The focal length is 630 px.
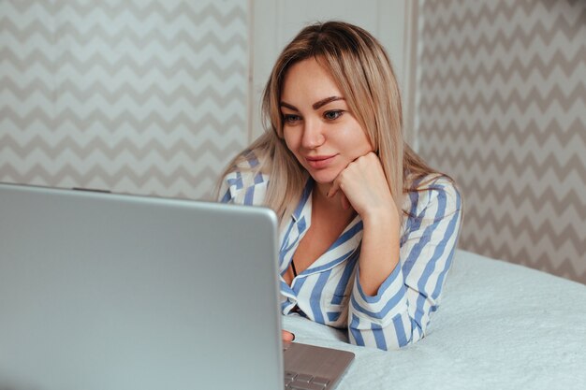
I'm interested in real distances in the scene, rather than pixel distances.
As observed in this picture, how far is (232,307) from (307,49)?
0.73m

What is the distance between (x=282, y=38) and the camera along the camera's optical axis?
3105mm

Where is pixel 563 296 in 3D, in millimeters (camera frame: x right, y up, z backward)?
(511, -193, -1184)

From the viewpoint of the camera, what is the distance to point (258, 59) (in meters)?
3.13

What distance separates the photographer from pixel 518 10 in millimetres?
2398

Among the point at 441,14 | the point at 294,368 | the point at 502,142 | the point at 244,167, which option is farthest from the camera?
the point at 441,14

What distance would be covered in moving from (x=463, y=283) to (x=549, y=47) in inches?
50.2

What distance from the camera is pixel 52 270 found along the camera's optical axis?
64cm

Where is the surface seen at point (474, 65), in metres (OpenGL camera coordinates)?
(0.77, 0.55, -2.66)

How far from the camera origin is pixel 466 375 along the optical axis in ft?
2.72

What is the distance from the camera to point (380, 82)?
118cm

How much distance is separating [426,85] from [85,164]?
1.72m

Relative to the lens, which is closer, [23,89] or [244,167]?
[244,167]

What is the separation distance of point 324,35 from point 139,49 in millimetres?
2056

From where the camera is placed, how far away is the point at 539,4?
2.27 m

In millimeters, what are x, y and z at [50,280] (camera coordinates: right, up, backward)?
(-250, -88, -643)

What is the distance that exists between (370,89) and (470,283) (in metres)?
0.48

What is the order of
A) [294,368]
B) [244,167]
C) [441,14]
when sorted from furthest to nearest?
[441,14] > [244,167] > [294,368]

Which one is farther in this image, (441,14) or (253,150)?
(441,14)

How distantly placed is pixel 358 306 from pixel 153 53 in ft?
7.66

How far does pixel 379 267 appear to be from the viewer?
1059 millimetres

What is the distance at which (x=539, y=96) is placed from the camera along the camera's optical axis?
2283 millimetres

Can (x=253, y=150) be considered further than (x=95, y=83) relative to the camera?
No
